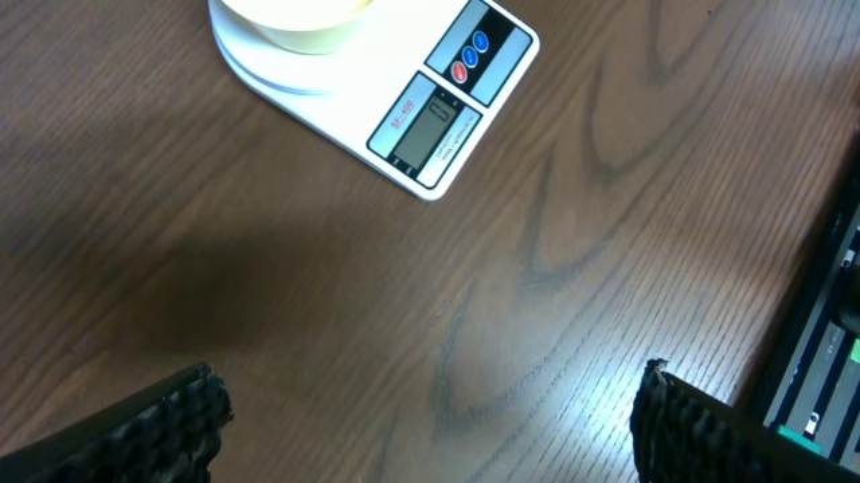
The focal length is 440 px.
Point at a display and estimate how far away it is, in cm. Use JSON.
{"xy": [434, 120], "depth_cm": 30.2}
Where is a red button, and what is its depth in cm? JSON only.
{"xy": [458, 67], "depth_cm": 30.9}
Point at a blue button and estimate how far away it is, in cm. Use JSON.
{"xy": [479, 39], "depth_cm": 31.3}
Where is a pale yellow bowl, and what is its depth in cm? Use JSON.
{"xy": [309, 28], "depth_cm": 23.9}
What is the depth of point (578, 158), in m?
0.322
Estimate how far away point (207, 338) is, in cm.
28.9
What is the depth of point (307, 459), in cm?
27.9
